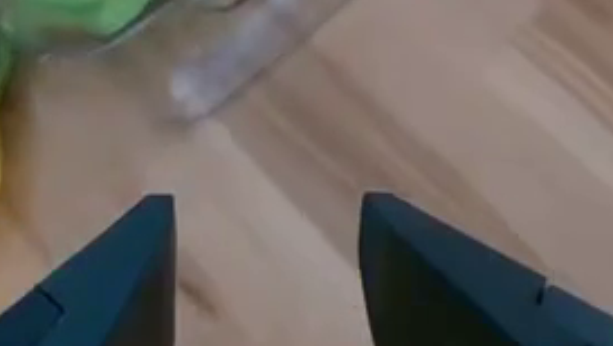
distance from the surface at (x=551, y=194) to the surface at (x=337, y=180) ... 77 mm
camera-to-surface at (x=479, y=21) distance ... 299 mm
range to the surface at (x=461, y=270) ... 83 mm
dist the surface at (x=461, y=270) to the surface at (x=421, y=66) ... 223 mm
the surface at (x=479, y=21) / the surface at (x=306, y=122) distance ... 80 mm
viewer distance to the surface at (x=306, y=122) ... 299 mm
